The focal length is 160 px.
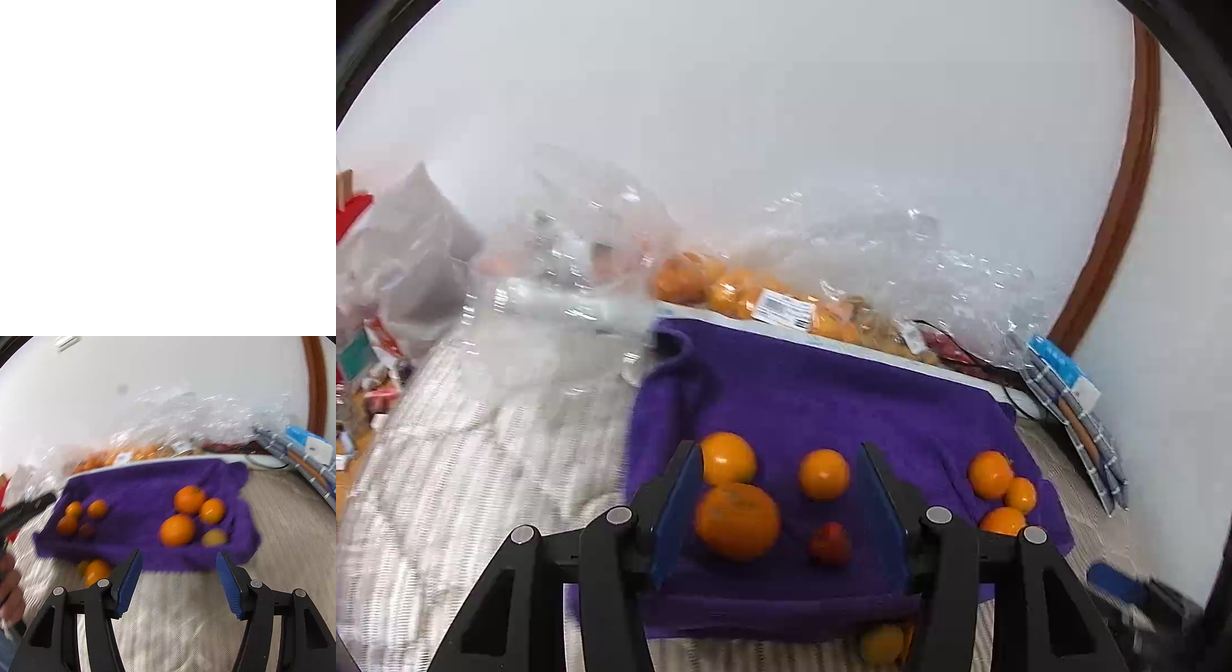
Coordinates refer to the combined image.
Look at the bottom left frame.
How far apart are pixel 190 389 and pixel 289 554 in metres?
0.457

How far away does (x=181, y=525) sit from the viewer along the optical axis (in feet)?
0.598

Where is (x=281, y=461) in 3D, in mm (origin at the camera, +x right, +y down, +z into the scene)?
(249, -98, 278)

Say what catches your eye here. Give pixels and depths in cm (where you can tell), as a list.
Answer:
- red fruit (87, 529): 22.5 cm
- bedding (167, 611): 14.0 cm
- yellow fruit (214, 538): 17.1 cm
- blue box (312, 442)

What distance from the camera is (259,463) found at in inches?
11.34

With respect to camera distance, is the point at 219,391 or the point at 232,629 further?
the point at 219,391

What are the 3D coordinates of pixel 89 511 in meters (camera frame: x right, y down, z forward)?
(-0.136, 0.012, 0.254)

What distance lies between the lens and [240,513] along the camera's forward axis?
0.182 meters

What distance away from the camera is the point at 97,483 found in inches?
13.59

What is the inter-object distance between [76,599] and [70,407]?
0.578 metres

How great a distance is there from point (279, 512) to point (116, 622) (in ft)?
0.915

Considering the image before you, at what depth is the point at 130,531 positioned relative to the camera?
0.231 m

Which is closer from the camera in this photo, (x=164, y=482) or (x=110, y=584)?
(x=110, y=584)

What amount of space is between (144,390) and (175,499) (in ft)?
1.196

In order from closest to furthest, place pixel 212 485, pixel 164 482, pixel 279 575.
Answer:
1. pixel 279 575
2. pixel 212 485
3. pixel 164 482

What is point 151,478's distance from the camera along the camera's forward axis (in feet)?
1.069

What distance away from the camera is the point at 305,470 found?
21.5cm

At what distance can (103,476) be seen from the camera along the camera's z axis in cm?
34.2
